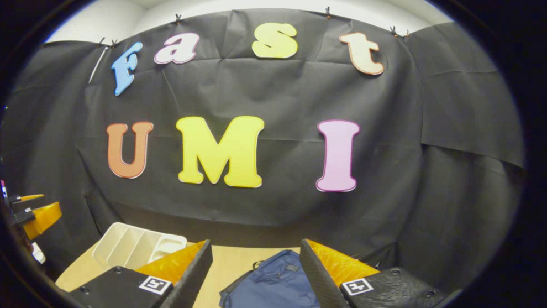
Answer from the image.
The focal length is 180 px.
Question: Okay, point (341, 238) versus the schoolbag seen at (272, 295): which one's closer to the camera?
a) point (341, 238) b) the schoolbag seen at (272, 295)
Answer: b

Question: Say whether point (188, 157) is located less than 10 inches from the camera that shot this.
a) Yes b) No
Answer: b

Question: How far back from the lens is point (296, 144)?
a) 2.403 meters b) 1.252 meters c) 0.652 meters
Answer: c

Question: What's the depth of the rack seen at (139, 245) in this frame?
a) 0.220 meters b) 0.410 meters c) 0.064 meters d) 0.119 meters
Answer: b

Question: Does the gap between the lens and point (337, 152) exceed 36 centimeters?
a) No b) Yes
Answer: b

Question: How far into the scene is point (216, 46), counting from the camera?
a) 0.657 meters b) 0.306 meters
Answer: a

